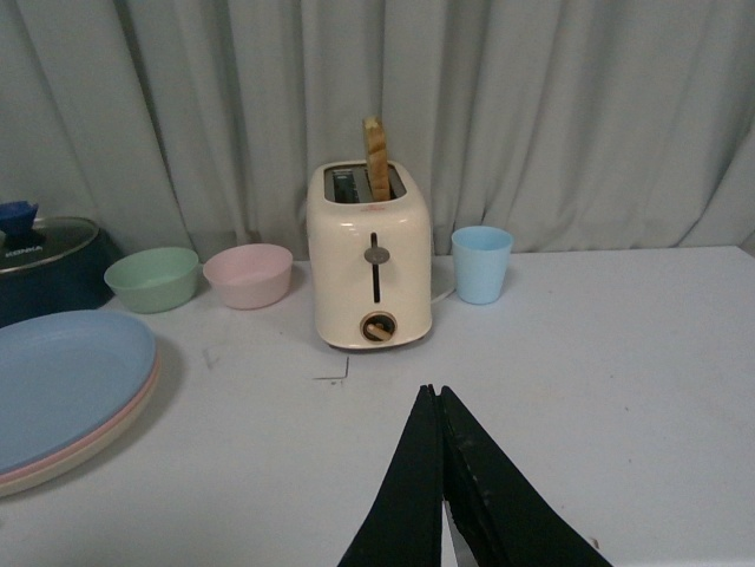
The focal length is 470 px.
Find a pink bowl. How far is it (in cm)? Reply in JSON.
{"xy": [237, 272], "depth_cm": 67.3}
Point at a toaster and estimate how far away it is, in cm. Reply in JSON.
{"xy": [371, 247], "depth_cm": 45.7}
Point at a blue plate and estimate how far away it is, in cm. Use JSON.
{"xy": [74, 366], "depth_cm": 50.9}
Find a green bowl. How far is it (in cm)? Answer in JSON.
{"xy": [139, 277], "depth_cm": 66.0}
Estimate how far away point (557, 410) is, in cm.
45.4
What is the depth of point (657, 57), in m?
0.57
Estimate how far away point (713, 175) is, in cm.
66.5
